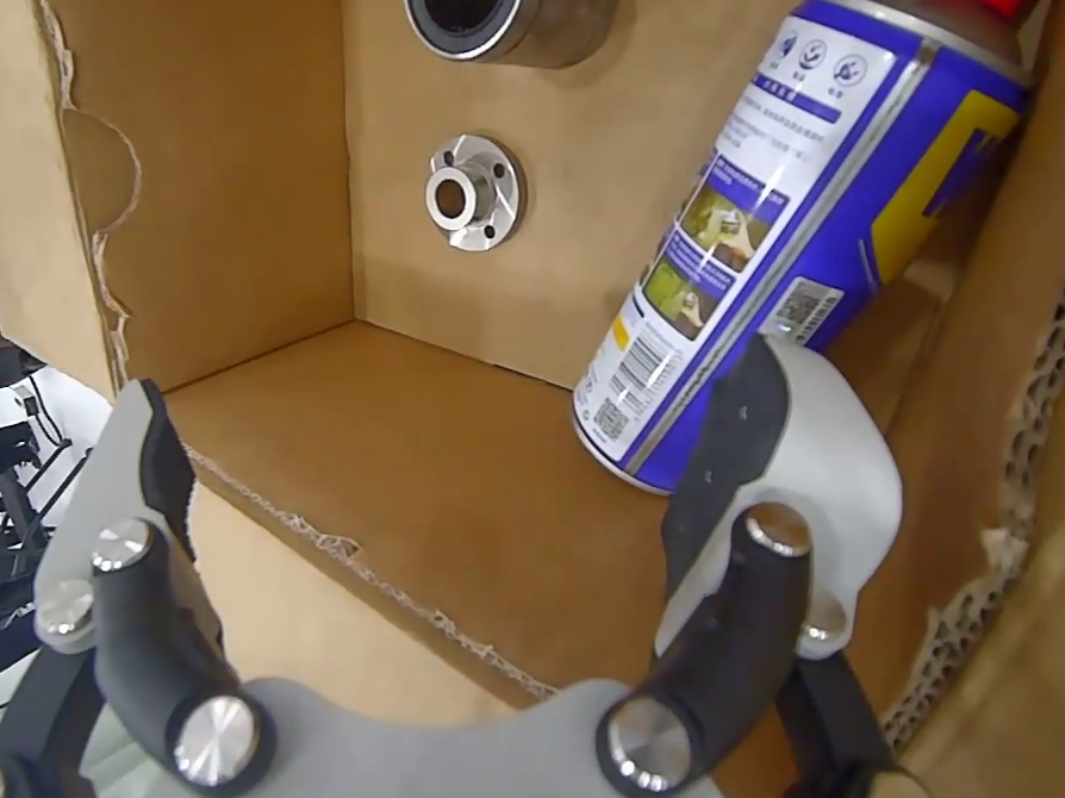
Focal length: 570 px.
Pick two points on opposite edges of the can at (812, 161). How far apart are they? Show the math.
Real size ≈ 6.4 cm
Opposite edges: (738, 103), (919, 246)
Size in the image = √((919 − 738)² + (246 − 103)²) = 231 px
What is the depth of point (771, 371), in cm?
9.2
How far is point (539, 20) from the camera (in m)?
0.185
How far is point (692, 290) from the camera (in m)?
0.176
